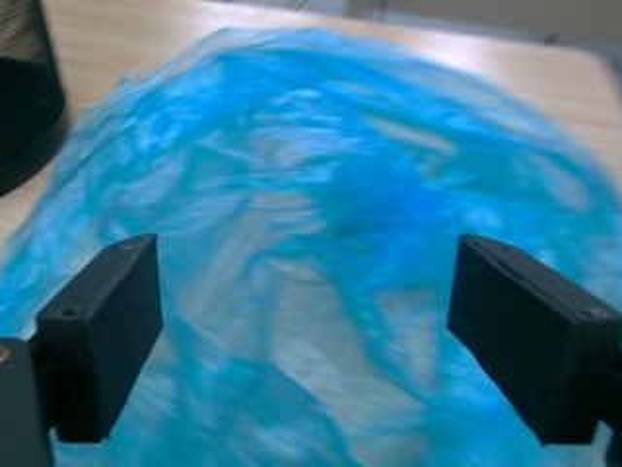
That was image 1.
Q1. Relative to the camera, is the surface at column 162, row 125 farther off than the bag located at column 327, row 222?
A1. Yes.

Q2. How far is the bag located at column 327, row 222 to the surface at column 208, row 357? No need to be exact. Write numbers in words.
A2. Ninety-nine millimetres.

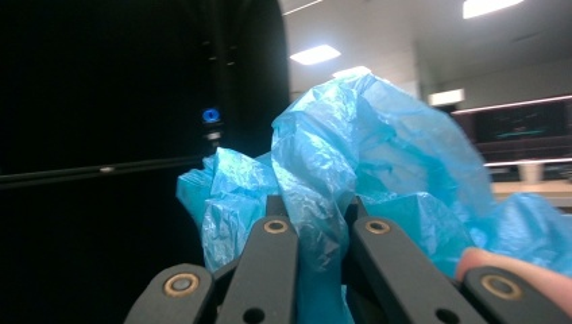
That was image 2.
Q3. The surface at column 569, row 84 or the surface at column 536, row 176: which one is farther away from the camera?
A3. The surface at column 569, row 84.

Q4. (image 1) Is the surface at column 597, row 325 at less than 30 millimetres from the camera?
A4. No.

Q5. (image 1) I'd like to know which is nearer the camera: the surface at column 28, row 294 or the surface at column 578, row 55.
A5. The surface at column 28, row 294.

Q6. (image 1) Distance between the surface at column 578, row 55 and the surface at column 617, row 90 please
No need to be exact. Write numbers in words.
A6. Sixty-nine millimetres.

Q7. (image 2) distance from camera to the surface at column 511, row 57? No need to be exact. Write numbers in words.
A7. Four thousand one hundred ninety-eight millimetres.

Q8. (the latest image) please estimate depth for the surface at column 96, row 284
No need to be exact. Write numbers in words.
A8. One thousand sixty-three millimetres.

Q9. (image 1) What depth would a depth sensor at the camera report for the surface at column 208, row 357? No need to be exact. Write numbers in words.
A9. One hundred seventy-nine millimetres.

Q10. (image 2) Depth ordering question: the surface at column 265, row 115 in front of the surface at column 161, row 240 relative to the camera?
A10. No.

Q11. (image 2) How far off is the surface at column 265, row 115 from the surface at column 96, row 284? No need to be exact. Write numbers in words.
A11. One thousand sixteen millimetres.

